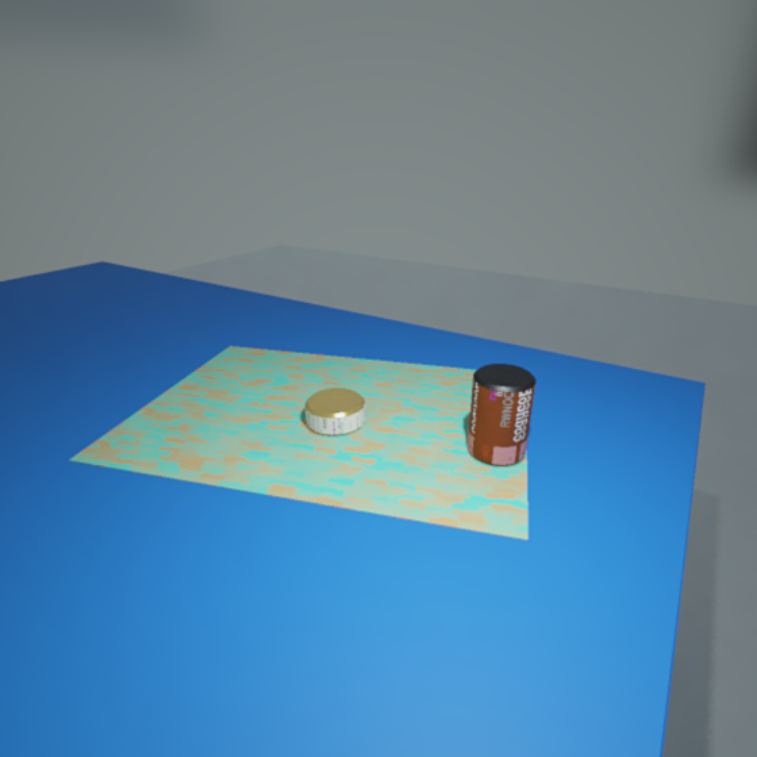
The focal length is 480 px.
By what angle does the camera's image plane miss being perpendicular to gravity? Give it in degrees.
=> 64
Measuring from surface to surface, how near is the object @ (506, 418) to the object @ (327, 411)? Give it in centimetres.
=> 14.9
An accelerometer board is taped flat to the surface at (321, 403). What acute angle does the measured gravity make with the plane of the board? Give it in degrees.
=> 90
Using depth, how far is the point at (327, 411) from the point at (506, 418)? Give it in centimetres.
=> 23.7
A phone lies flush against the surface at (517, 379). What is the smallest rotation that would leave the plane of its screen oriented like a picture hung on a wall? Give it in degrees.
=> 89
